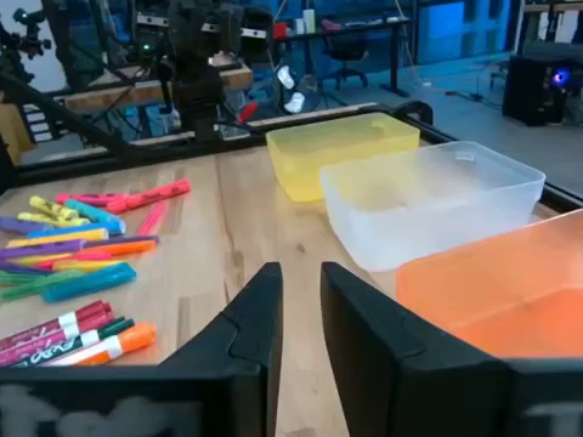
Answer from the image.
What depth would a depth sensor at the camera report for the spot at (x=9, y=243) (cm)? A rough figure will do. about 49 centimeters
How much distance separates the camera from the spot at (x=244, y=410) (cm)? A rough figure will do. about 4 centimeters
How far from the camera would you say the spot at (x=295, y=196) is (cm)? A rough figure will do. about 51 centimeters
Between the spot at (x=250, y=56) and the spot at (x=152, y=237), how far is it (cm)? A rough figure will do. about 28 centimeters
